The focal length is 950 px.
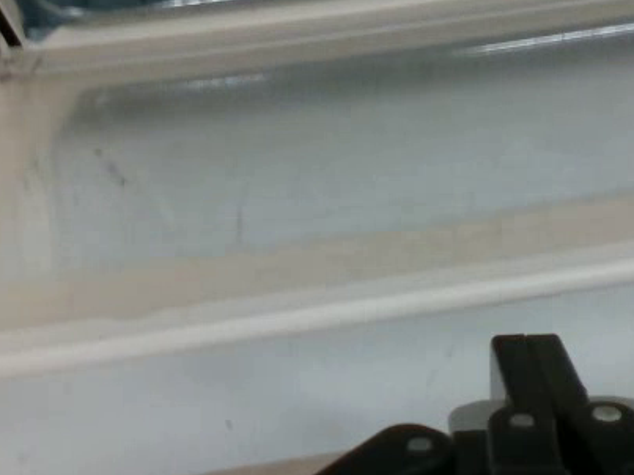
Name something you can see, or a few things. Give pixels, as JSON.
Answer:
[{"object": "glass", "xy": [423, 203]}]

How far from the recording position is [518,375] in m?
0.170

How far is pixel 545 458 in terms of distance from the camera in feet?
0.437

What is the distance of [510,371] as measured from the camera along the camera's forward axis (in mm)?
172

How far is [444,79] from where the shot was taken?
43.2cm

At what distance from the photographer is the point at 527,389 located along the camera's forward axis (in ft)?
0.535

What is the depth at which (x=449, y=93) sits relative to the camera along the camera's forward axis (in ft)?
1.409

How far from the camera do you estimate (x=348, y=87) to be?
43.2 cm
